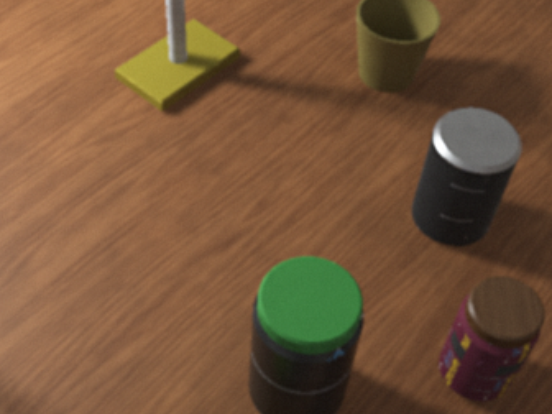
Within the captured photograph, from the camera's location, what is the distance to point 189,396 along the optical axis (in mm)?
666

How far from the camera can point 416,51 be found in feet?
2.76

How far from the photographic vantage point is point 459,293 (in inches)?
29.16

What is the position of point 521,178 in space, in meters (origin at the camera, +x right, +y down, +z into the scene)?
(0.240, -0.028, 0.828)

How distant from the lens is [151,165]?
81.3 centimetres

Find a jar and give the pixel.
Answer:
[492,337]

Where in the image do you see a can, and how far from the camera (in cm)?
(465,176), 69.4 cm

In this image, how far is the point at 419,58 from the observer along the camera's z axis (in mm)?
857

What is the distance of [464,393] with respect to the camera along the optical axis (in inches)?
26.29

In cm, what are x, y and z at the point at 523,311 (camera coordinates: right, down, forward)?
(17.9, 7.6, 61.3)

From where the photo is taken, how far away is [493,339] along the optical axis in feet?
1.98

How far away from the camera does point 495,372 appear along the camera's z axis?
0.63 metres
